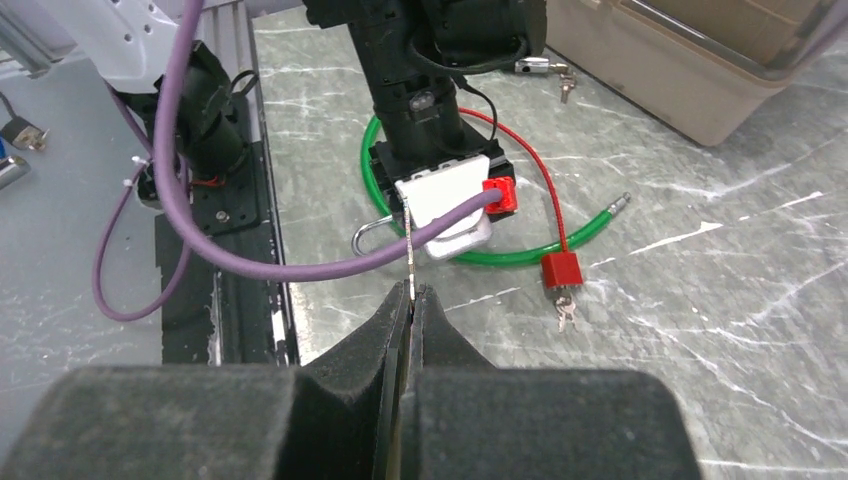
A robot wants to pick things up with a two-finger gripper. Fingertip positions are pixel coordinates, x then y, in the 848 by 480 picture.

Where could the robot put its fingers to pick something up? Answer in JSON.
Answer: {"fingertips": [[530, 280], [588, 271]]}

